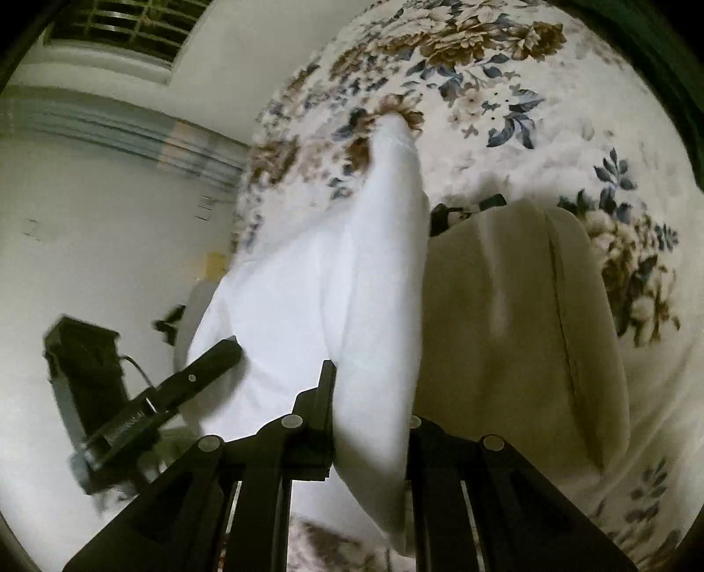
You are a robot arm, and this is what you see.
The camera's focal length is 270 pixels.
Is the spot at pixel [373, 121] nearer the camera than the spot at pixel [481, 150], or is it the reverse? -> spot at pixel [481, 150]
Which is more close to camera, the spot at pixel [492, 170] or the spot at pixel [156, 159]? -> spot at pixel [492, 170]
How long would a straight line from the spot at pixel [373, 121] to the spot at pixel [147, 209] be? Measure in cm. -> 160
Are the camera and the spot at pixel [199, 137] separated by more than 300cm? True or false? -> false
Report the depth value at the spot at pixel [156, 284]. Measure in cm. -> 127
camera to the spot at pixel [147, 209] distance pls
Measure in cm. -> 125
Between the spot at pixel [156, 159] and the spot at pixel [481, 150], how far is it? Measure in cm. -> 162
